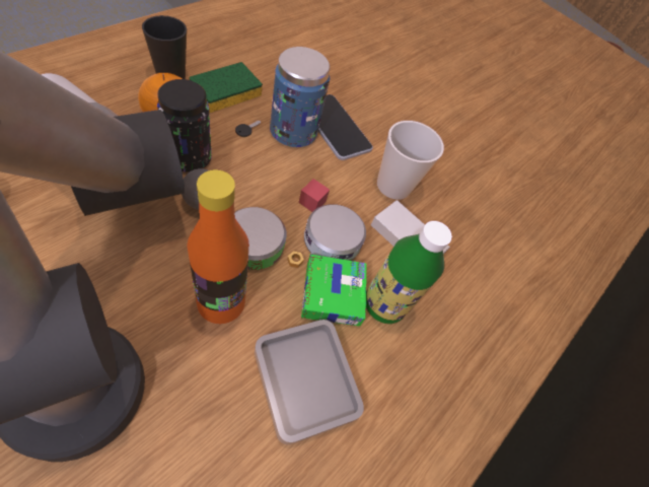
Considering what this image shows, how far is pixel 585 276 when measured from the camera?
2.195ft

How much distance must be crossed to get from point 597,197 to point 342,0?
69.7 centimetres

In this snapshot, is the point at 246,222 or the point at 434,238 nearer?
the point at 434,238

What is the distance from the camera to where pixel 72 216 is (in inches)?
21.97

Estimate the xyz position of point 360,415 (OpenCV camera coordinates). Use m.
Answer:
(0.040, 0.192, 0.471)

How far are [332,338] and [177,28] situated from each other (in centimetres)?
55.7

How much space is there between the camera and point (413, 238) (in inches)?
18.01

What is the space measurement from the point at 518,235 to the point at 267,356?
1.486ft

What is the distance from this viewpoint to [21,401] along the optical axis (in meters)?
0.294

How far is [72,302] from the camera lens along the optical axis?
0.301 m

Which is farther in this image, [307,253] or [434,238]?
[307,253]

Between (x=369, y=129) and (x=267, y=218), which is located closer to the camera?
(x=267, y=218)

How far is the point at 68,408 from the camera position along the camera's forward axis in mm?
371

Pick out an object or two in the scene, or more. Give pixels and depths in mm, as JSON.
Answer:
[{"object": "jar", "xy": [298, 95], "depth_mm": 607}, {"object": "bottle", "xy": [218, 251], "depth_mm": 389}, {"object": "box", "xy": [335, 290], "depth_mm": 541}]

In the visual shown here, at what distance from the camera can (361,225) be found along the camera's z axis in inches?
23.43

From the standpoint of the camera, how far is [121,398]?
16.66 inches

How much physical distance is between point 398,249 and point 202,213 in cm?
21.9

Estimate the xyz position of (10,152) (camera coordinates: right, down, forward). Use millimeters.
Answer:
(-204, -59, 274)
